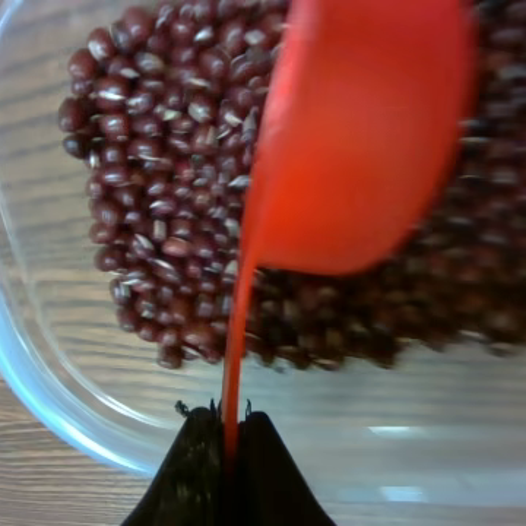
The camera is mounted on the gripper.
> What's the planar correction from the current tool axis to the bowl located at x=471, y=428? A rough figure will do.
right 3 inches and down 2 inches
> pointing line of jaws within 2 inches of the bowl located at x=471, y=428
nope
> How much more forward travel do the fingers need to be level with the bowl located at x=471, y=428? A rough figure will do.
2 inches
